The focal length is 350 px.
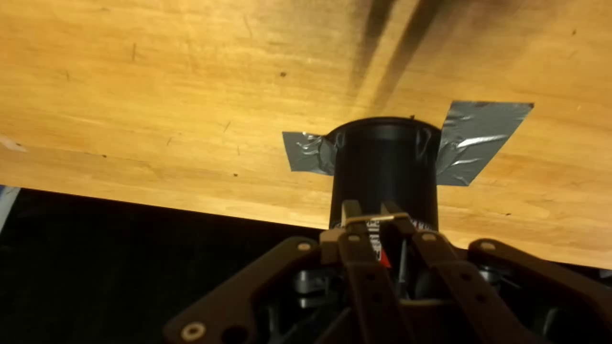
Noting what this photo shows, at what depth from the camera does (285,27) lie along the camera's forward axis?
0.186 m

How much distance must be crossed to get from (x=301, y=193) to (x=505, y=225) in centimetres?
24.2

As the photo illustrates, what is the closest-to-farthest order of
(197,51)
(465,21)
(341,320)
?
(341,320) → (465,21) → (197,51)

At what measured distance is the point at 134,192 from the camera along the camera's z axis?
1.454ft

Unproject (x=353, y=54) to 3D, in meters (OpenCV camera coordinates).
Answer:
(0.026, -0.068, 0.198)

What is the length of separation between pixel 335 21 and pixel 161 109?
15.7 cm

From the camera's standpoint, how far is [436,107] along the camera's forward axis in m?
0.234

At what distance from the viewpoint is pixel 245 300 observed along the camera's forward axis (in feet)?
0.306

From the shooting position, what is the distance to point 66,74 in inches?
9.51

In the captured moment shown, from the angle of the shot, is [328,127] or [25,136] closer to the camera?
[328,127]

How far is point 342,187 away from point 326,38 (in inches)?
4.12

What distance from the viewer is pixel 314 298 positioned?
0.399 feet

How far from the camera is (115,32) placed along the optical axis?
0.201 meters

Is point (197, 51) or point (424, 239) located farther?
point (197, 51)

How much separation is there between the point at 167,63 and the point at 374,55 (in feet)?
0.418

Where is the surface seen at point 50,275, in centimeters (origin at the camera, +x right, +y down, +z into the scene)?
(-46.1, 18.4, 63.1)

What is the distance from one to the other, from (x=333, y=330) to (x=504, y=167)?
0.882 feet

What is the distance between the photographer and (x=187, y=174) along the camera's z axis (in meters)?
0.377

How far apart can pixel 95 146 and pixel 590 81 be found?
1.284 feet

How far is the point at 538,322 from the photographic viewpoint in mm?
106

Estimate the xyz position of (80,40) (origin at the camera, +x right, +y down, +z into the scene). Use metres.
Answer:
(-0.135, -0.080, 0.210)

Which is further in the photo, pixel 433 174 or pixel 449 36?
pixel 433 174

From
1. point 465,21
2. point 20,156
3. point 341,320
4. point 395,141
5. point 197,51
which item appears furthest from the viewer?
point 20,156
